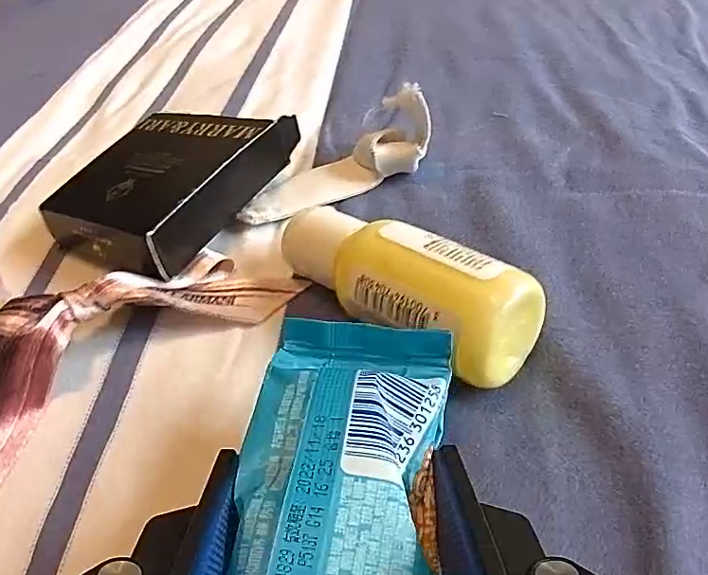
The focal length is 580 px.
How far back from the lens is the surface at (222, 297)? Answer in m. 0.179 m
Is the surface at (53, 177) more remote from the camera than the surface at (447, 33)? no
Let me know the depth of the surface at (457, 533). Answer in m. 0.081 m
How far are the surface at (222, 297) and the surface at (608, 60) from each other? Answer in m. 0.271 m
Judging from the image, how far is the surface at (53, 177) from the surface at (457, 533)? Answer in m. 0.258 m
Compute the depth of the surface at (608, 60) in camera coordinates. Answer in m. 0.307 m
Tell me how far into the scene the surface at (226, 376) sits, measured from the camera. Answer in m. 0.158 m
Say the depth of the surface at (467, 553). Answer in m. 0.076 m
